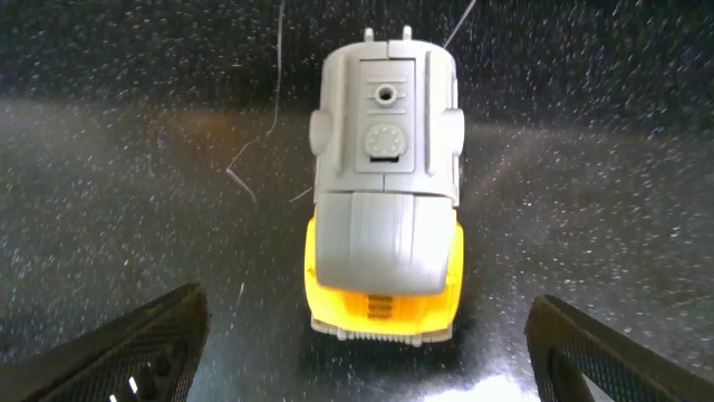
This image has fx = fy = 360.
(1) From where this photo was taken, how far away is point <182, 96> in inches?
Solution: ~7.8 inches.
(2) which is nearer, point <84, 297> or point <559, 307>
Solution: Point <559, 307>.
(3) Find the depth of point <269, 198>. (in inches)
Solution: ~7.1 inches.
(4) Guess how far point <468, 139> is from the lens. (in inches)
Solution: ~7.0 inches.
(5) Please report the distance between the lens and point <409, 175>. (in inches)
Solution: ~4.1 inches.
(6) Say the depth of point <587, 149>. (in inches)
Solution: ~6.7 inches.
